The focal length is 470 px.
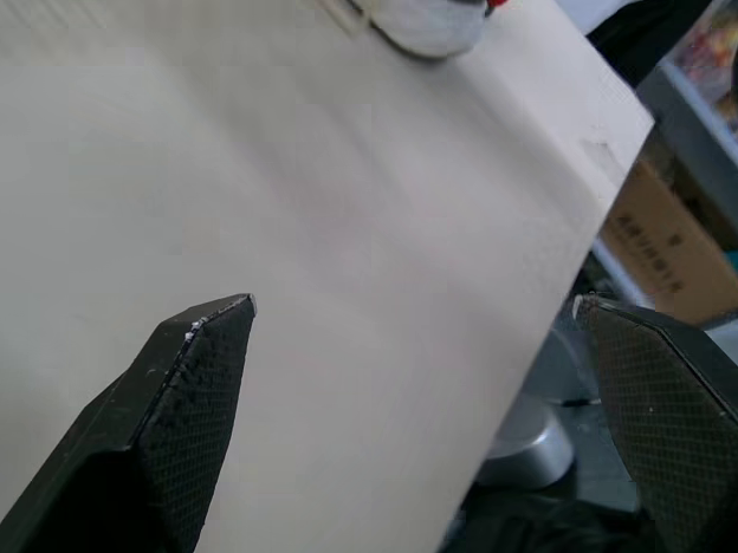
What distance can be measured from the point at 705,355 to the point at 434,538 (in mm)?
131

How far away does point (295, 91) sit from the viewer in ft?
0.772

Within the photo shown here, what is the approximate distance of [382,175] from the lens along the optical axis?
24.4 cm

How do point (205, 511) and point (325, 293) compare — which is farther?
point (325, 293)

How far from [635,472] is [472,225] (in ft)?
0.667

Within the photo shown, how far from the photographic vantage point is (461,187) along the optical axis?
0.283 metres

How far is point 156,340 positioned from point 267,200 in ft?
0.421

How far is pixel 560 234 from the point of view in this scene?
0.333 meters

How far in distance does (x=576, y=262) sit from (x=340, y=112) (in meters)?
0.197

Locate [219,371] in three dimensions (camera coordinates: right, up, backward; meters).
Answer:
(-0.026, -0.016, -0.080)

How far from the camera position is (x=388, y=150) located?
0.844 feet

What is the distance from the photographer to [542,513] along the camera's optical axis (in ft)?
1.006

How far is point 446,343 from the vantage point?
0.215 metres

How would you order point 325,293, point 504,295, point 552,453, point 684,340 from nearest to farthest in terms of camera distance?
point 684,340, point 325,293, point 504,295, point 552,453

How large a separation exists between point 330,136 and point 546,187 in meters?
0.197

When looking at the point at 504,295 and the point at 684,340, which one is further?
the point at 504,295

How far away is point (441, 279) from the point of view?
0.765ft

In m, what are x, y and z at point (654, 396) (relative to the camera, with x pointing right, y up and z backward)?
(0.046, -0.019, -0.074)

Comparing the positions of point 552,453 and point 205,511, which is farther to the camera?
point 552,453

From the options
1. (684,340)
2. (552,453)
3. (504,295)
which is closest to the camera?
(684,340)

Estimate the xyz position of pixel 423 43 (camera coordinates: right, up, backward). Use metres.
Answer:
(0.037, 0.159, -0.313)

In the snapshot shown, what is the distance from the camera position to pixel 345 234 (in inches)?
8.25

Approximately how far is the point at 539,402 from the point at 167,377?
381 mm
